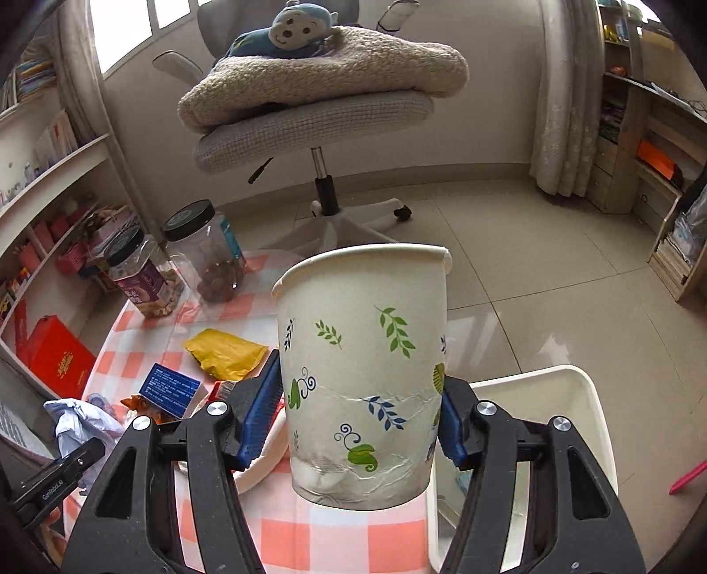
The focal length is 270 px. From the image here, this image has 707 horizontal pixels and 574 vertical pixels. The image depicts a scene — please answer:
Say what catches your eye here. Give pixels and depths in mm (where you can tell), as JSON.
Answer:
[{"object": "office chair", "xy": [318, 128], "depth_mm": 380}, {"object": "white bin", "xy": [587, 397]}, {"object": "white paper cup", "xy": [363, 366], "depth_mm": 72}]

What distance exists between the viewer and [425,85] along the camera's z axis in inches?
15.32

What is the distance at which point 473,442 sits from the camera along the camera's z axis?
6.5 centimetres

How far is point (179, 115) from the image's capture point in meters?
0.344

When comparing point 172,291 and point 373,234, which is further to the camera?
point 373,234

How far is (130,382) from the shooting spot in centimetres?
33.5

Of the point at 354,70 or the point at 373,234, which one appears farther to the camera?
the point at 373,234

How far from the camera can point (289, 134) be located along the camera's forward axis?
372 mm

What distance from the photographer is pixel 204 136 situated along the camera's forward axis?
1.314 ft

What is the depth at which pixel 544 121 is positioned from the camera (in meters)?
0.795

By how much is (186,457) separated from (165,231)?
0.393m

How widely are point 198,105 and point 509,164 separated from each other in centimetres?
134.7

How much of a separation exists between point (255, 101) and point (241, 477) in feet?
1.712

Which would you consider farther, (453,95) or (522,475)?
(453,95)

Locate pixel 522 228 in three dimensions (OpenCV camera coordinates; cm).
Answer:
(63.9, -22.7, 86.9)

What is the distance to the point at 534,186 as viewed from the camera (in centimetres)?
108.4

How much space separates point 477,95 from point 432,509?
4.498 feet

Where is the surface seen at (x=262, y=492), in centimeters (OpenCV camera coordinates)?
(-9.7, 21.6, 21.6)
